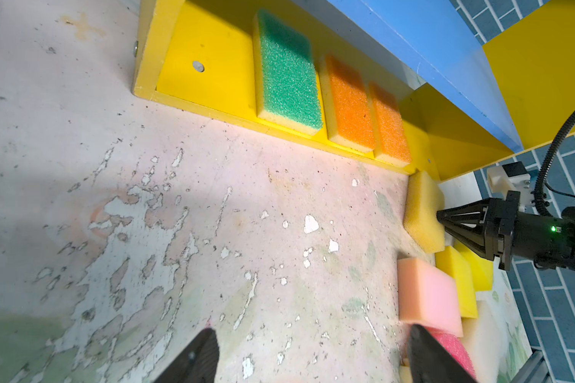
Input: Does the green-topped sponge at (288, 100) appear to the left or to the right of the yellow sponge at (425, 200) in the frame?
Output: left
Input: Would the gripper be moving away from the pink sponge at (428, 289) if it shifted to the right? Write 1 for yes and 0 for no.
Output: 0
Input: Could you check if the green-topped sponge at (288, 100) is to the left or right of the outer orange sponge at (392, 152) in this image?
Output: left
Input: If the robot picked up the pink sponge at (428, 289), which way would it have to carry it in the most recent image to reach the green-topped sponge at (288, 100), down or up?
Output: up
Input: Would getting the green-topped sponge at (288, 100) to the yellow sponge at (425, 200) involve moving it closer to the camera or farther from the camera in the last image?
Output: farther
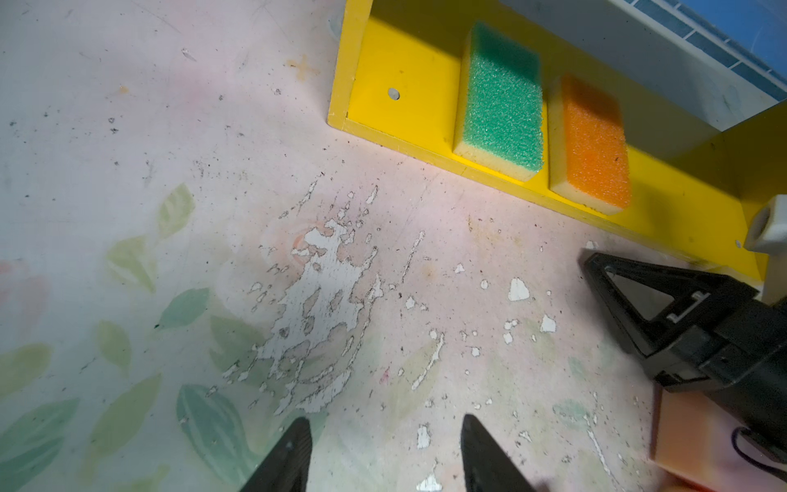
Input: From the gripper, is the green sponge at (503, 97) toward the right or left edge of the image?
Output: right
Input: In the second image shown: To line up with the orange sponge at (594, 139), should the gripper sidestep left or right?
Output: right
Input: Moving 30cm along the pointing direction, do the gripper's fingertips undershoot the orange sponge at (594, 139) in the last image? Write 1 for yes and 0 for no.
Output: 0
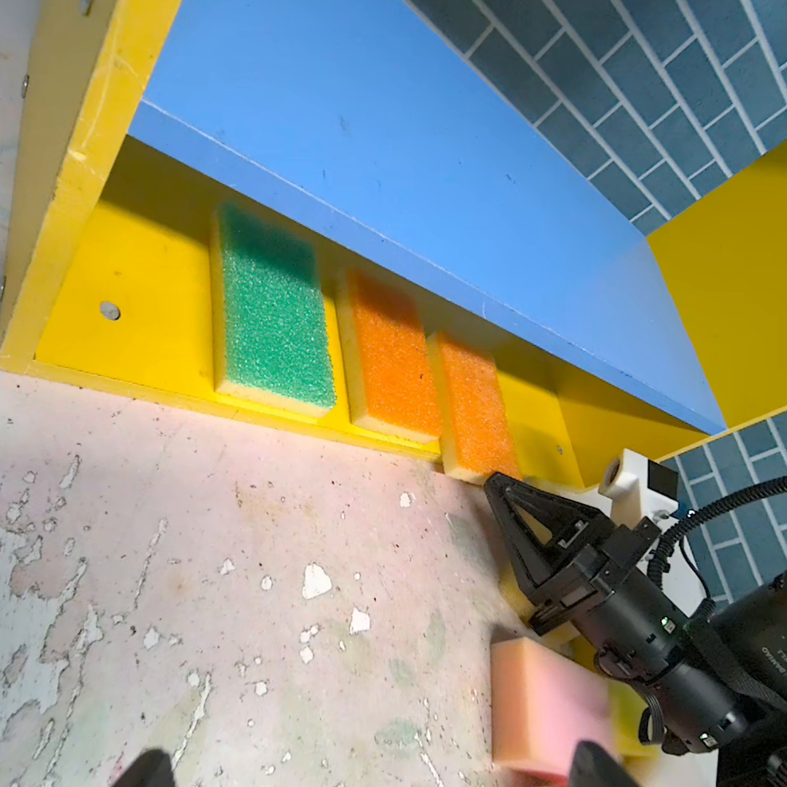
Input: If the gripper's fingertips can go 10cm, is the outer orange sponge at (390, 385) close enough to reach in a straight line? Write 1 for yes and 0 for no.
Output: 0
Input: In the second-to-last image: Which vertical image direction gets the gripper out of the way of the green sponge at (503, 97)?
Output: down
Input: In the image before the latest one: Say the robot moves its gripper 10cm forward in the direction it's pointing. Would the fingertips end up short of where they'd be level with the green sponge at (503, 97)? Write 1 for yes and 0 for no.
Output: 1
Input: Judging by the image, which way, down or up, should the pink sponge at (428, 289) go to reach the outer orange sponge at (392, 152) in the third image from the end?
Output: up
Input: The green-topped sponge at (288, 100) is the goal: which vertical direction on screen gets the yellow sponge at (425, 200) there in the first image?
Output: up
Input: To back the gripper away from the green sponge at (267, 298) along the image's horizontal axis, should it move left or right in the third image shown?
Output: right
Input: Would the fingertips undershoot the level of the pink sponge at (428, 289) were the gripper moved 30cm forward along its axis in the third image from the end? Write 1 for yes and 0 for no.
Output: 0
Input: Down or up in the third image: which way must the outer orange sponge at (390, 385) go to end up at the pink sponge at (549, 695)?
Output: down
